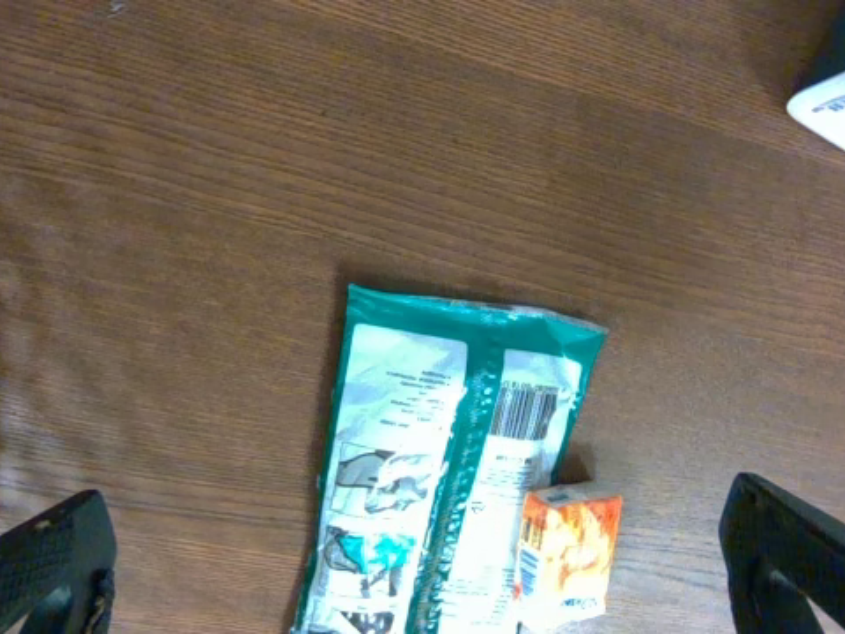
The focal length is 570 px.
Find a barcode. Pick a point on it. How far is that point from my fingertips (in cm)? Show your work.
Where the fingertips would meet: at (400, 522), depth ~ 9.5 cm
Barcode: at (527, 402), depth ~ 30.7 cm
Ahead = object depth - fingertip depth = 30.7 - 9.5 = 21.2 cm
Right of the fingertips ~ 6.6 cm
Down from the fingertips ~ 1.0 cm
Total distance = sqrt(ahead**2 + right**2 + down**2) = sqrt(21.2**2 + 6.6**2 + 1.0**2) = 22.2 cm
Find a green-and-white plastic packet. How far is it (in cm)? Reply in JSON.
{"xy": [463, 375], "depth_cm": 29.7}
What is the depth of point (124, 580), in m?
0.31
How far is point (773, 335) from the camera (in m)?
0.34
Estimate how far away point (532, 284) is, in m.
0.31
